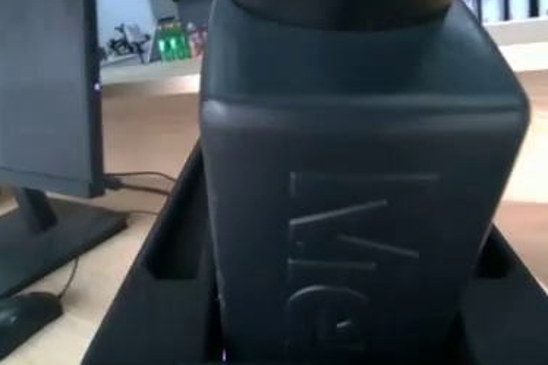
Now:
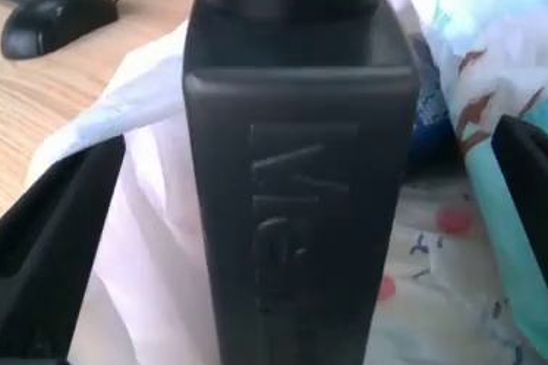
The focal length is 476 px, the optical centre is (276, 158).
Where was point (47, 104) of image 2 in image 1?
out of view
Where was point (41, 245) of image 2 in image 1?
on the gripper
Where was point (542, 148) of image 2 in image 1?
out of view
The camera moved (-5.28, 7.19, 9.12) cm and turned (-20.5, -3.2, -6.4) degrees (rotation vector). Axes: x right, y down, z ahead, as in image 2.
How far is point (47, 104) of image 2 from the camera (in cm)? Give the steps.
Match in image 1: out of view, so can't triangulate
Depth by eye ≈ 29.2 cm
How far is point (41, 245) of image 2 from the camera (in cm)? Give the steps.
Match in image 1: it moves with the camera, so can't triangulate
Depth by eye ≈ 8.0 cm
